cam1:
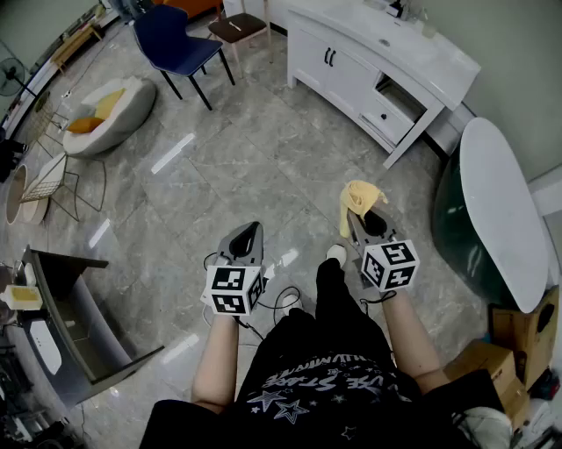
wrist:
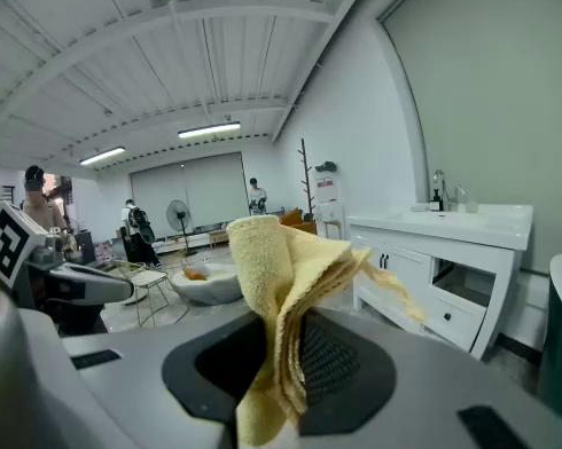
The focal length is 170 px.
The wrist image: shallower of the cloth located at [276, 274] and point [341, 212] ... the cloth located at [276, 274]
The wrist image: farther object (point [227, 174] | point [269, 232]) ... point [227, 174]
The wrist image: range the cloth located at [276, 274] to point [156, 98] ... 349 centimetres
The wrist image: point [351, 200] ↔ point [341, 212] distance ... 26 centimetres
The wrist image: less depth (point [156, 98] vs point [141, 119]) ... point [156, 98]
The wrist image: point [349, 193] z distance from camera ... 196 centimetres
